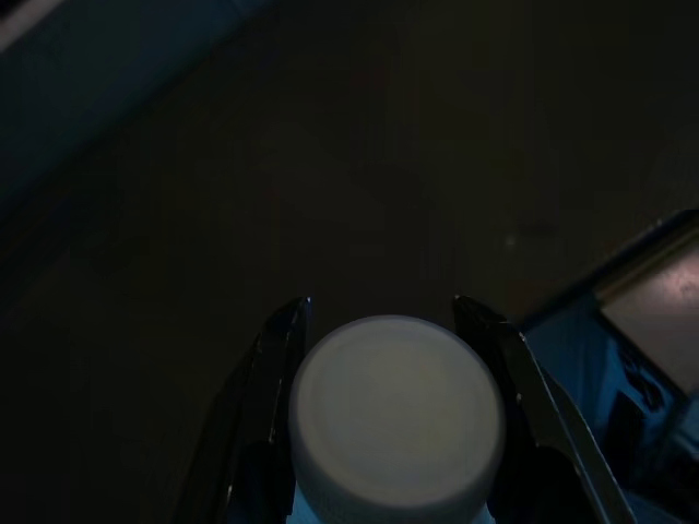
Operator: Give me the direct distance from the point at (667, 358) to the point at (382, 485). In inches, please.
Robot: 7.3 in.
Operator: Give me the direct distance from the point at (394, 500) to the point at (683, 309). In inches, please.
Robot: 7.7 in.
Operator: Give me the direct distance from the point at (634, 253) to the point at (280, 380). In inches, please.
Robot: 8.1 in.
